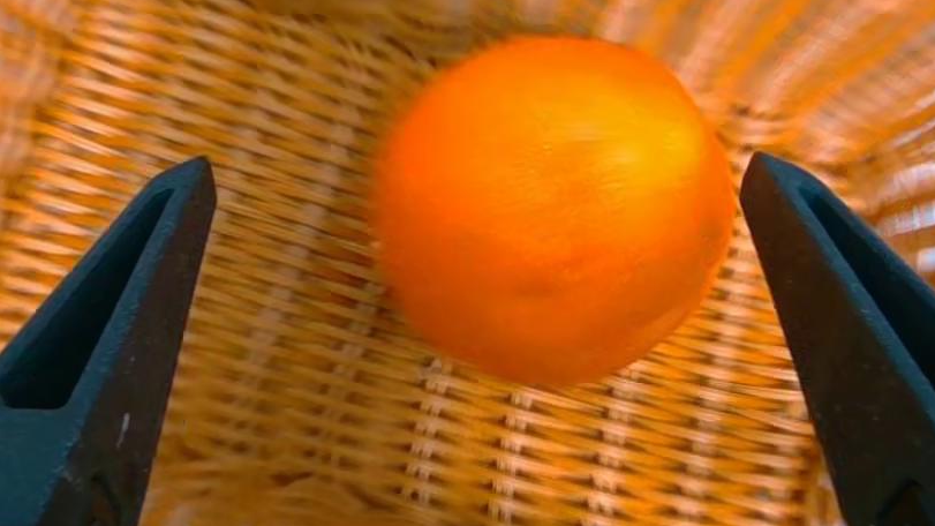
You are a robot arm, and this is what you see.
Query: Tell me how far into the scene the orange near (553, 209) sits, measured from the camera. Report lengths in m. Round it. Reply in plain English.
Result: The orange near (553, 209) has a depth from the camera of 0.13 meters.
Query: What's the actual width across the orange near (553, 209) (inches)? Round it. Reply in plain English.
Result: The orange near (553, 209) measures 3 inches across.
